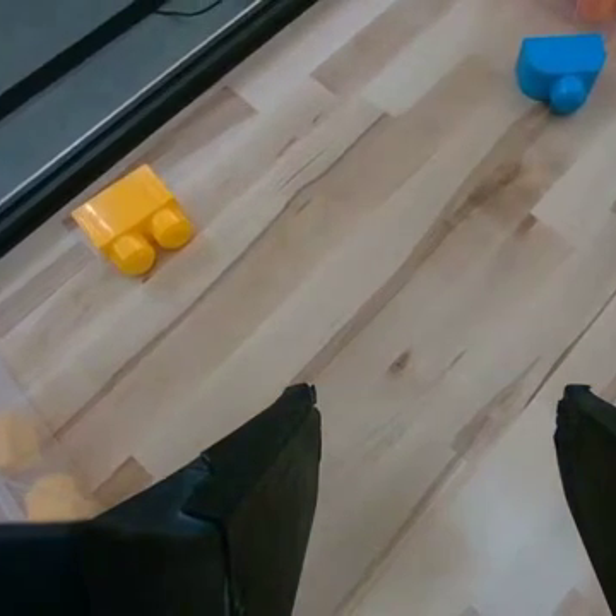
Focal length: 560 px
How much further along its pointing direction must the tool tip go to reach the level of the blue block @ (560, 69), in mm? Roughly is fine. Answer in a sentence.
The blue block @ (560, 69) lies ahead of the gripper tips, along the gripper axis, by 374 mm.

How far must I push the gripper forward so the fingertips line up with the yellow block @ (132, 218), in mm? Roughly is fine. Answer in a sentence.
The yellow block @ (132, 218) lies ahead of the gripper tips, along the gripper axis, by 288 mm.

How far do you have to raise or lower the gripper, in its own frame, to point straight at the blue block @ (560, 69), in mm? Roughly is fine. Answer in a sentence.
The end-effector-frame vertical offset from the gripper line to the blue block @ (560, 69) comes out to 88 mm up.

